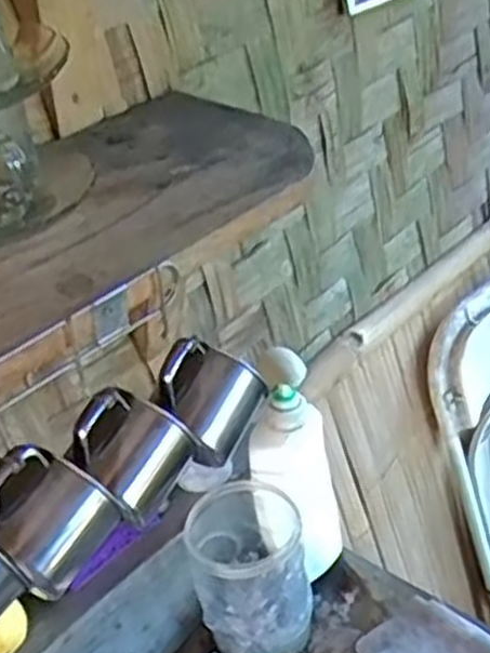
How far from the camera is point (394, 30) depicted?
942 millimetres

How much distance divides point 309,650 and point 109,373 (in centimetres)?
31.4

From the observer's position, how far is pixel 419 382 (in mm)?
1091

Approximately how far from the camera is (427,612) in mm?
756

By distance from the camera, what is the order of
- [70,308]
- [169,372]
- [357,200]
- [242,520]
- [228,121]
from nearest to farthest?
[70,308] < [169,372] < [228,121] < [242,520] < [357,200]

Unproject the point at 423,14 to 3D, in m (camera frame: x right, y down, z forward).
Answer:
(0.202, -0.347, 0.971)

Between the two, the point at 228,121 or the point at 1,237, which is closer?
the point at 1,237

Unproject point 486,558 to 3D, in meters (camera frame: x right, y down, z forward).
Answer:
(0.357, 0.344, 1.198)

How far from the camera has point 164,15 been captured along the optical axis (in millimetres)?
732

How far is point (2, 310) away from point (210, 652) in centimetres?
45.3

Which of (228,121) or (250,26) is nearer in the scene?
(228,121)

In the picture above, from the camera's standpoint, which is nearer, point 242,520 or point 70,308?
point 70,308

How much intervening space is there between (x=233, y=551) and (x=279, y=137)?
369 millimetres

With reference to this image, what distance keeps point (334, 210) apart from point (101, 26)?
34.4 centimetres

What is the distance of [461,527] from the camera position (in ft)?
3.835

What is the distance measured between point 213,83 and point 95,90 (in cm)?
13.2

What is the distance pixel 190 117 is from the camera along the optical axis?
0.693 meters

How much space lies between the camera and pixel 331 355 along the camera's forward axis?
969 mm

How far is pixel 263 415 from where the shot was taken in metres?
0.741

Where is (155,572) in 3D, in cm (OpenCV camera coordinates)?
(-7.8, 21.5, 73.3)

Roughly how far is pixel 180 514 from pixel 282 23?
1.526ft

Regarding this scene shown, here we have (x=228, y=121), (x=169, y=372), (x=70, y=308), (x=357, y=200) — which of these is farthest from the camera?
(x=357, y=200)

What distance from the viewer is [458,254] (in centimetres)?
112.6
